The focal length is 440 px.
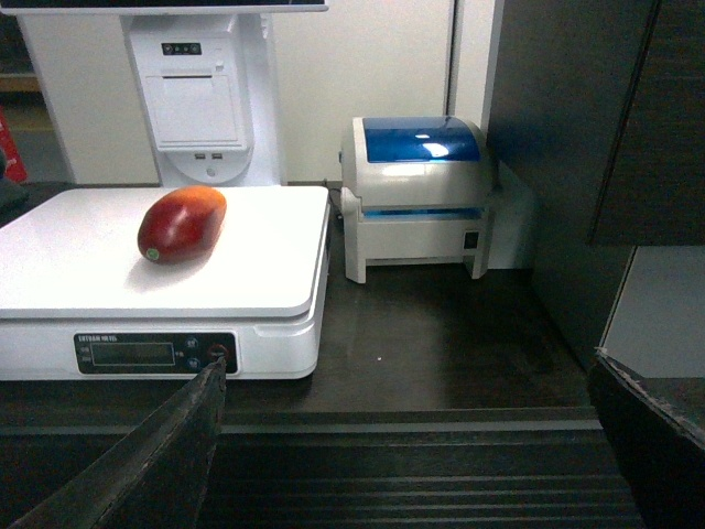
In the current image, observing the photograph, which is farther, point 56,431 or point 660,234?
point 56,431

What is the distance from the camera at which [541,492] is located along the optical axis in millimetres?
421

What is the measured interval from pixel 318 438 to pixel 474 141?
0.350m

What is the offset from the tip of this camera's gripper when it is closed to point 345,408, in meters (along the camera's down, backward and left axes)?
(0.090, -0.273, 0.021)

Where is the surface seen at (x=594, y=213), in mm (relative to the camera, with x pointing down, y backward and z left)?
(-36, -262, -139)

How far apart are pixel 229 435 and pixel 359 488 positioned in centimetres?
13.2

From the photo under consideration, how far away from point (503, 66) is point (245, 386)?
15.50 inches

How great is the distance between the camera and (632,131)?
23.6 centimetres

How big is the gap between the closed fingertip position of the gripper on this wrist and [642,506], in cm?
5.2

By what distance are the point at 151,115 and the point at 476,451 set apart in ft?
1.812

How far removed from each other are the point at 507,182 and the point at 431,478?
0.318 m

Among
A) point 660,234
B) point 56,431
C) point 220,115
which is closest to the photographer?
point 660,234

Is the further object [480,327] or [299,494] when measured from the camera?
[480,327]

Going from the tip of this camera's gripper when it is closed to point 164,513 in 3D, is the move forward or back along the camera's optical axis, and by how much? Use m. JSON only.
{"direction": "back", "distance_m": 0.027}

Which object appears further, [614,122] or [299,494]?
[299,494]

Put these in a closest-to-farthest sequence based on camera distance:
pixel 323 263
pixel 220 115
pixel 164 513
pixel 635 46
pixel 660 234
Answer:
1. pixel 164 513
2. pixel 635 46
3. pixel 660 234
4. pixel 323 263
5. pixel 220 115

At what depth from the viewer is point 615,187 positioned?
0.251m

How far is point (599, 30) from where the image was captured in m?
0.255

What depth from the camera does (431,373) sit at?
1.340ft

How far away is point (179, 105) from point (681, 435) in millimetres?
618

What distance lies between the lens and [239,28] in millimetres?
552

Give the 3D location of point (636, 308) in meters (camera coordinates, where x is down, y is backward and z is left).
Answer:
(0.027, -0.352, -0.221)

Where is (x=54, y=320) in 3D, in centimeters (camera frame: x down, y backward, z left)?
(3.7, -35.4, 24.4)

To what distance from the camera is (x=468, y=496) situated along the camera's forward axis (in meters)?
0.422

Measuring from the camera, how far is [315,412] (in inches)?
14.58

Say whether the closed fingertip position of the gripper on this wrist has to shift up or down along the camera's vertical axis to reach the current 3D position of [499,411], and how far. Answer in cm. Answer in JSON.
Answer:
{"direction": "down", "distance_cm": 9.3}

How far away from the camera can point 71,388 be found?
1.259 ft
